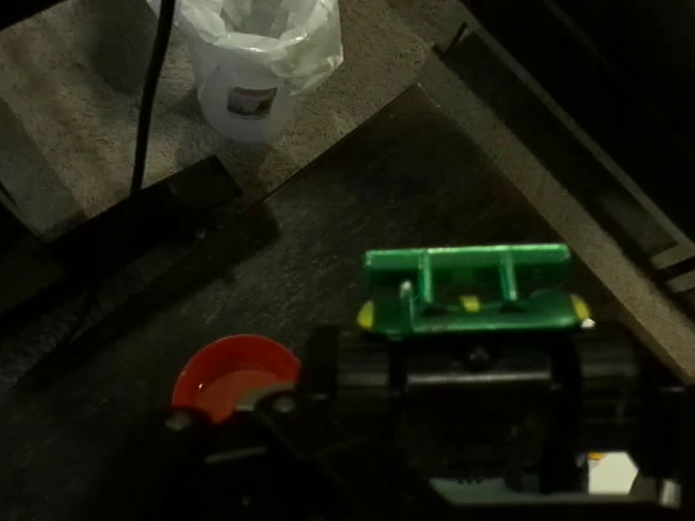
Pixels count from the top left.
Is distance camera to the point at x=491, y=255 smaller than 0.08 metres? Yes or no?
no
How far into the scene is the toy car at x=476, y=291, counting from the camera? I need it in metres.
0.152 metres
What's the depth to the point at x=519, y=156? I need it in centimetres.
119.7 centimetres
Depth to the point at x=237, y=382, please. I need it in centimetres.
59.4 centimetres
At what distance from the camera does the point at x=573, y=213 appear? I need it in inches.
46.7 inches
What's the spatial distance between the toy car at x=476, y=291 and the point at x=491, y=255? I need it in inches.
0.4 inches
